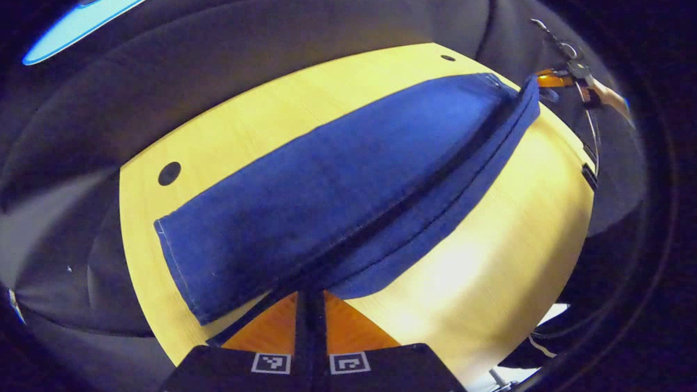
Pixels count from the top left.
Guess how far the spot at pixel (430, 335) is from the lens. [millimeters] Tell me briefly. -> It's 192 mm away.
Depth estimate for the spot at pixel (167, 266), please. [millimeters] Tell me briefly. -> Around 212 mm.
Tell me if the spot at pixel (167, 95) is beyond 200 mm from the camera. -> yep
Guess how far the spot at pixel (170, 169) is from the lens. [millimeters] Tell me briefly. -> It's 293 mm away.
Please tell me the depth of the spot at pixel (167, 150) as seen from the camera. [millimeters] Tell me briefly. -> Roughly 313 mm.
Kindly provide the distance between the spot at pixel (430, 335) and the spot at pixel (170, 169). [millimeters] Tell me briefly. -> Roughly 475 mm.
